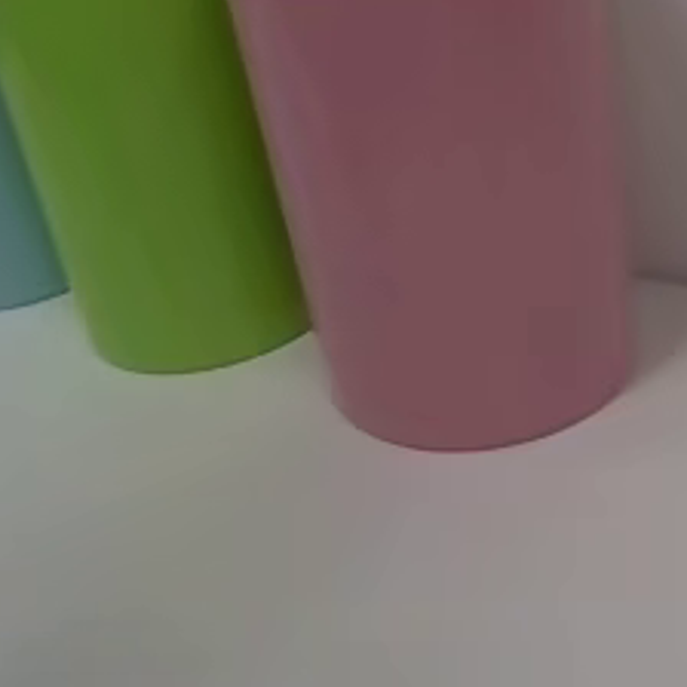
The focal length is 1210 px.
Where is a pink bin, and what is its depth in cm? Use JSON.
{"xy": [440, 108], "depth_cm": 45.8}
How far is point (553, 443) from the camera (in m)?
0.521
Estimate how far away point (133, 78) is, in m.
0.562
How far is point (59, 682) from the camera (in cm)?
44.2
